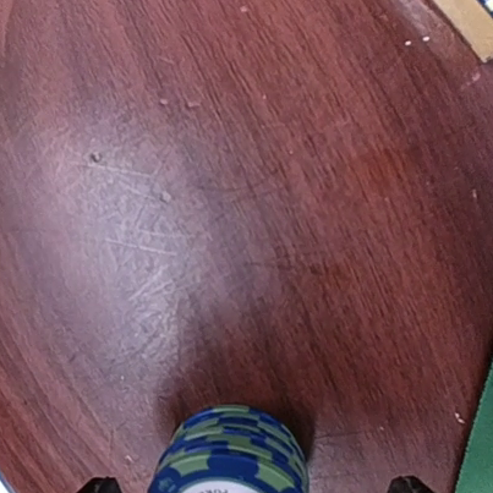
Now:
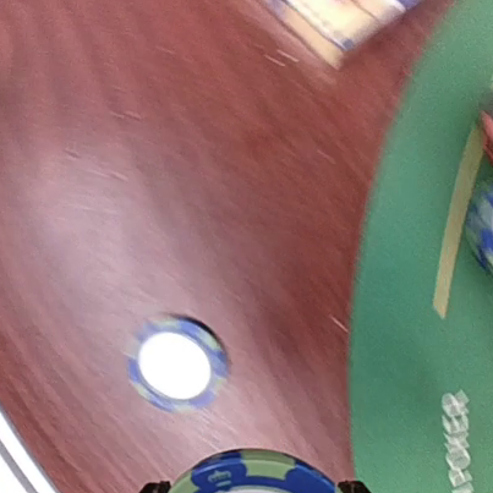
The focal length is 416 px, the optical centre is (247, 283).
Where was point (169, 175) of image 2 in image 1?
[243, 199]
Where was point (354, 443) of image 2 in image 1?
out of view
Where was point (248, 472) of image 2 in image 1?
moved
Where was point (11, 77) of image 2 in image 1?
[8, 40]
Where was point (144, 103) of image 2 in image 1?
[207, 84]
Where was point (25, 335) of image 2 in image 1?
[28, 402]
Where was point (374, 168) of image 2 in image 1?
out of view
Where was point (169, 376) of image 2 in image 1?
hidden
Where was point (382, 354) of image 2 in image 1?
out of view
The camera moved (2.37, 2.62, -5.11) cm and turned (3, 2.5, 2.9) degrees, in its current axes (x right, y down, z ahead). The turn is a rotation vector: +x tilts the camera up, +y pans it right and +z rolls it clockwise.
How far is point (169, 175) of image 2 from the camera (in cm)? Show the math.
In image 1: (243, 199)
Lens distortion: small
Without the rotation = (243, 199) rotated by (-3, -2.5, -2.9) degrees = (221, 222)
Shift in x = 221 - 169 = 52 px
Pixels from centre = 221 - 247 = -26 px
Depth = (focal length * move right - pixels from centre * move ahead) / shift = (416 * 2.37 - (-26) * (-5.11)) / 52 = (985.92 - 132.86) / 52 = 853.06 / 52 = 16.4 cm
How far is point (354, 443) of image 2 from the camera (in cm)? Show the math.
In image 1: out of view, so can't triangulate
Depth by eye ~ 16.3 cm
